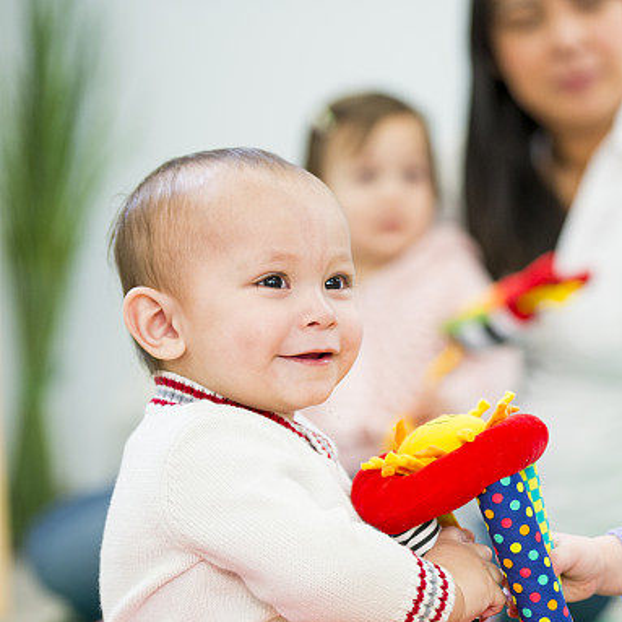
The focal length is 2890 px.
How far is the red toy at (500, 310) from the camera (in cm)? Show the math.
Opposite edges: (429, 378), (584, 270)
Real size ≈ 17.4 cm
Size in pixels = sqrt((584 - 429)^2 + (378 - 270)^2) = 189 px
Distance = focal length * real size / size in pixels = 2890 * 17.4 / 189 = 266.1 cm
